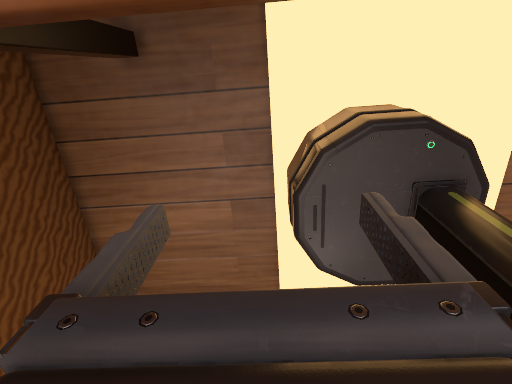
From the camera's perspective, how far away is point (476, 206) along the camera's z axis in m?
0.605

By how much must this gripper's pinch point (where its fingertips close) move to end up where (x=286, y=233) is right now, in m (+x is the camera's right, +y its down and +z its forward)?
(0.115, 0.148, 0.933)

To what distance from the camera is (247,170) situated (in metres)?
1.014

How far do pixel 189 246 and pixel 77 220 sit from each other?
0.428 meters

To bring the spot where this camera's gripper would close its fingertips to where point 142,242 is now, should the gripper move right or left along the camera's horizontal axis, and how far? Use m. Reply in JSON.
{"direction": "left", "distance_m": 0.057}

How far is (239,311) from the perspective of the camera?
69mm

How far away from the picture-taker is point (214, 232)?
3.684 feet

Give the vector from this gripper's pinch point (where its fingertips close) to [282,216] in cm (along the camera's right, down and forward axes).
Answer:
(9.7, 8.0, 90.3)

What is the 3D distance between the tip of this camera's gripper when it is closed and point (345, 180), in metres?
0.607

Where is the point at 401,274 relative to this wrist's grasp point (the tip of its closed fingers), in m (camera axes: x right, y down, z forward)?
(0.054, 0.020, -0.052)

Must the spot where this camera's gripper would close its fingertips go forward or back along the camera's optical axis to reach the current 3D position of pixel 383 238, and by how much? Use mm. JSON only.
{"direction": "back", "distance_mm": 37}

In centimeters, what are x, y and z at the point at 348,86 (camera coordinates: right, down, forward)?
(28.7, -32.7, 87.6)

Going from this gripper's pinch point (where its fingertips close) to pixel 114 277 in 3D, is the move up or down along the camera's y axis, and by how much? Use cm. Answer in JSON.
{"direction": "down", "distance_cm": 2.0}

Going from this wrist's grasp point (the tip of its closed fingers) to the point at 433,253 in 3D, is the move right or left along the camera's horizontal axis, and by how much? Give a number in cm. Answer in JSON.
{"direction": "right", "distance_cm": 6.1}

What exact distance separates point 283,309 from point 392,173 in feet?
2.403

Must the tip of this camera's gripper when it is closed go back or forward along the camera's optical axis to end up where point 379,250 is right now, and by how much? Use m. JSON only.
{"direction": "back", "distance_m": 0.031}

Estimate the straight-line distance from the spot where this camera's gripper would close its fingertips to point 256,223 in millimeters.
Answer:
945

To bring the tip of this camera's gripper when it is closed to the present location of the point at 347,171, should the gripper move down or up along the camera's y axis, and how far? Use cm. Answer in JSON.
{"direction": "up", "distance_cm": 6.5}

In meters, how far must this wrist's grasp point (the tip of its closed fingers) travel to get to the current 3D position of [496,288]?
0.536

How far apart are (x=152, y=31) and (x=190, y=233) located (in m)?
0.707
